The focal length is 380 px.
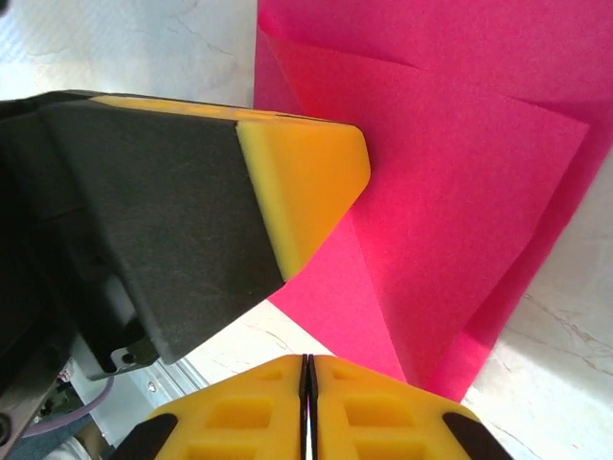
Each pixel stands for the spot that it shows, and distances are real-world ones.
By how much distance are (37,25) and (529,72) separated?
290 millimetres

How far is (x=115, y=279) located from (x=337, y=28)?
0.082 metres

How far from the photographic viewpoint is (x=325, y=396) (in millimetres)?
69

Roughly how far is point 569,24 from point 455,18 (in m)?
0.020

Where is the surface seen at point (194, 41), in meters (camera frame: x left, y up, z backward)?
(0.039, 0.070, -0.137)

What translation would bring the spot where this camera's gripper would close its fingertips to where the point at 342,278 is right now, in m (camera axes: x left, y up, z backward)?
(-0.012, 0.019, -0.034)

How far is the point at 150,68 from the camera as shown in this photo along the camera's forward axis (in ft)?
0.538

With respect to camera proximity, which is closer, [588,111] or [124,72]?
[588,111]

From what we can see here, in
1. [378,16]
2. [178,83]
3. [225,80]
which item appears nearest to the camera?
[378,16]

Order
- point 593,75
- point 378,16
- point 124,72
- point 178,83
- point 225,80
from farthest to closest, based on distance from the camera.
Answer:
point 124,72
point 178,83
point 225,80
point 378,16
point 593,75

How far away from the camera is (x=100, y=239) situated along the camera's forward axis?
7.4 cm

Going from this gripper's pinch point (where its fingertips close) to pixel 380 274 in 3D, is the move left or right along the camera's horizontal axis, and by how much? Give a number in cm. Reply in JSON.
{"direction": "right", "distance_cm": 2.2}

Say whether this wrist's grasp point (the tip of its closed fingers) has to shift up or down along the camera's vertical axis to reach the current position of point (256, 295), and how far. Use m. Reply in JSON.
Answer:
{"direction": "up", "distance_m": 0.021}

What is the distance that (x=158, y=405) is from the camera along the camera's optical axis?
1.157ft

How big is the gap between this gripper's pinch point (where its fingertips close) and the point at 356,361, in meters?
0.049

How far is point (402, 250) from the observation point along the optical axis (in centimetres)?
10.2

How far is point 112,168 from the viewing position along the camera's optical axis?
6.8 centimetres

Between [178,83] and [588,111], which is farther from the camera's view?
[178,83]

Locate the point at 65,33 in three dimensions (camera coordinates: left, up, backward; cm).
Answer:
(13.6, 11.4, -21.5)

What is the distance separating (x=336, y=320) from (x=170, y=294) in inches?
2.89

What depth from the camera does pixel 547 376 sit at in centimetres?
9.0

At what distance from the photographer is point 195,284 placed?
79mm

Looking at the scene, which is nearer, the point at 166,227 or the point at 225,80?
the point at 166,227

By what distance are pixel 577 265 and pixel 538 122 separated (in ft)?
0.101

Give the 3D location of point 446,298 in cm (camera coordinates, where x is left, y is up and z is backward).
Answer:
(-3.7, -1.7, -9.7)

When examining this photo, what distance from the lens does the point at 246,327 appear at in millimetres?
185

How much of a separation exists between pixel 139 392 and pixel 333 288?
34.3 cm
